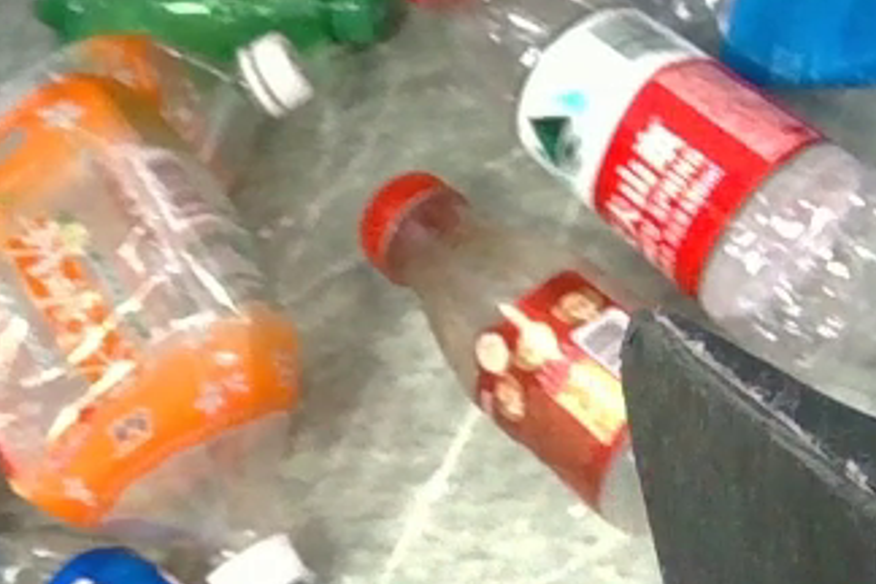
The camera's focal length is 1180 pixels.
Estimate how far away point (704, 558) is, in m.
0.118
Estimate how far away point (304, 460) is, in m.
0.431
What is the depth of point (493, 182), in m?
0.449
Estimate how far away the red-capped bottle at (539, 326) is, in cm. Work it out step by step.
Actual span: about 5.4 cm
Edge pixels: (476, 399), (592, 267)
Span in pixels = sqrt((592 - 476)^2 + (399 - 267)^2) = 176 px
Depth = focal length * actual span / span in pixels = 1180 * 5.4 / 176 = 36.2 cm
